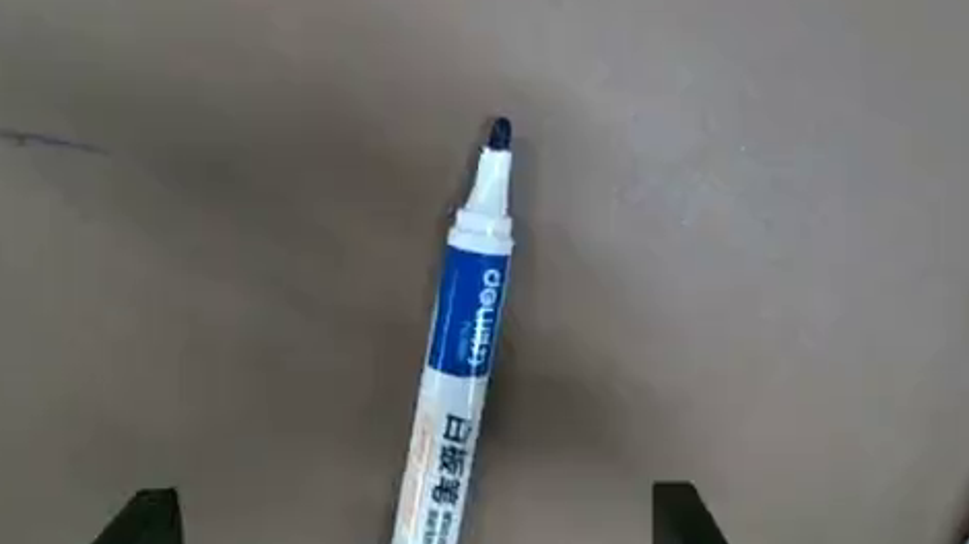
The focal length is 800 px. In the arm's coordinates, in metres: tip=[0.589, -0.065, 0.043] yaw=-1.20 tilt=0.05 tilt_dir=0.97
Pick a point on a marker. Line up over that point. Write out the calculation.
Marker: at (448, 464)
Where the gripper would land: (434, 443)
Gap right in the image ≈ 0.003 m
Gap up in the image ≈ -0.004 m
Image right, in the arm's axes = (cos(yaw), sin(yaw)) = (cos(-1.20), sin(-1.20)) = (0.362, -0.932)
Image up, in the arm's axes = (-sin(yaw), cos(yaw)) = (0.932, 0.362)
Move = gap right × image right + gap up × image up = 0.003 × (0.362, -0.932) + (-0.004) × (0.932, 0.362) = (-0.003, -0.004) m
New position = tip + move = (0.589, -0.065) + (-0.003, -0.004) = (0.586, -0.069) m
Distance to move = √((-0.003)² + (-0.004)²) = 0.005 m
Already lined up (within 0.02 m)? 0.005 < 0.02, so yes
